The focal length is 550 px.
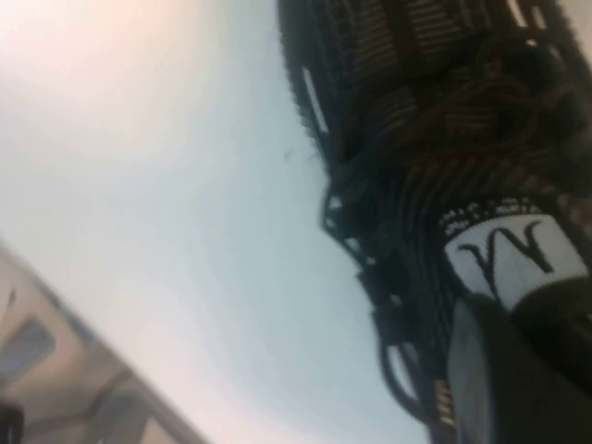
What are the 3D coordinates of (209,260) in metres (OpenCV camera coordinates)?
(-0.036, 0.015, 0.251)

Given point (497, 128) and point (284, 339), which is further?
point (284, 339)

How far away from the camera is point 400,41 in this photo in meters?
0.164

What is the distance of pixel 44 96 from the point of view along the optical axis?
0.874ft

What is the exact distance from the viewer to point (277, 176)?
9.52 inches

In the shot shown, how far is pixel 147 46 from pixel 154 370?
14.9 cm

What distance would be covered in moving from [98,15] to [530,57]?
19.1 centimetres

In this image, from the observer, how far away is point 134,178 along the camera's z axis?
25.7cm

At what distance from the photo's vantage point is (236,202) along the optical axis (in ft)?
0.809

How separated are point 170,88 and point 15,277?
4.76 inches

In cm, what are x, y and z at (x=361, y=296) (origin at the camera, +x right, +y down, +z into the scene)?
(3.1, 2.9, 23.6)

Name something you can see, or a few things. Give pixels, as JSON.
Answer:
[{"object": "white tongue label", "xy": [513, 248]}]

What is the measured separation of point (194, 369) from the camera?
25.6 centimetres

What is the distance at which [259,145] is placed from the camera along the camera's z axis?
24.3cm

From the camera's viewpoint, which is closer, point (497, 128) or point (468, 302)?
point (468, 302)

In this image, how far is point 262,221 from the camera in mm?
244

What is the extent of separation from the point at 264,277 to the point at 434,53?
123 millimetres

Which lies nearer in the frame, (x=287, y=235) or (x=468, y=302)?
(x=468, y=302)
